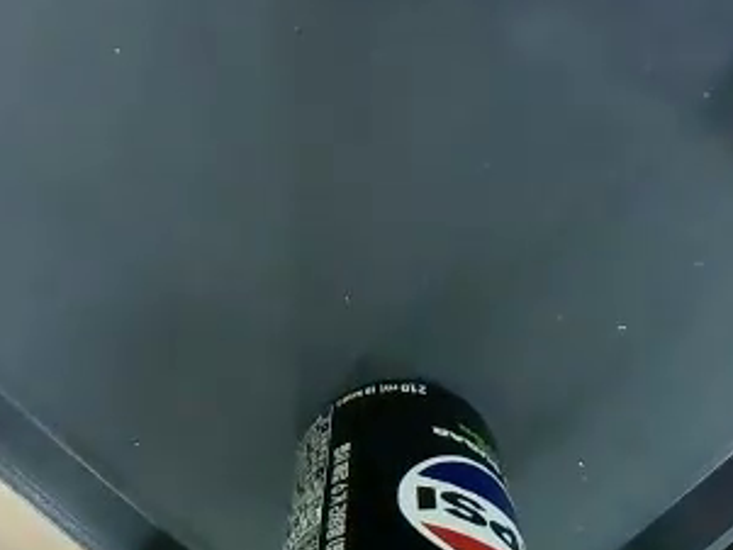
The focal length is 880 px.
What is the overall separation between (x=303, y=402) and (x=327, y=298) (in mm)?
28

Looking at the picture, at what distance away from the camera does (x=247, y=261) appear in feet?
0.686

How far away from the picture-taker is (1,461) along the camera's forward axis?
21.8 centimetres

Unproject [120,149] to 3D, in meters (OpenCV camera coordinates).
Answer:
(-0.057, -0.030, 0.202)

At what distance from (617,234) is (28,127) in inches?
5.63

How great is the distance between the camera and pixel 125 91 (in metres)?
0.198

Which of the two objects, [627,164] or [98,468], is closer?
[627,164]

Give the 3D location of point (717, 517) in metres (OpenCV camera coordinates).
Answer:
(0.099, 0.065, 0.228)

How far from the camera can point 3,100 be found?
19.9cm

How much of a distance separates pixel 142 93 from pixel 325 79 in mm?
42

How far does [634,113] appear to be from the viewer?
199 millimetres

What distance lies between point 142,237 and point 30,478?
0.074 m

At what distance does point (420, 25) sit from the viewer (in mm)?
194

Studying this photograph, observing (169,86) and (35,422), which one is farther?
(35,422)

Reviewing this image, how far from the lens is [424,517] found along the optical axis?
15.3cm

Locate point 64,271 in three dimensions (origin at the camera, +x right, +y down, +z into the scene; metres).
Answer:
(-0.074, -0.002, 0.210)

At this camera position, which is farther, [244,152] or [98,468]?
[98,468]

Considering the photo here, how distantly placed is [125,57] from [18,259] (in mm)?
57

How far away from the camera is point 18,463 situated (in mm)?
220

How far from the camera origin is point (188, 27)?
195mm
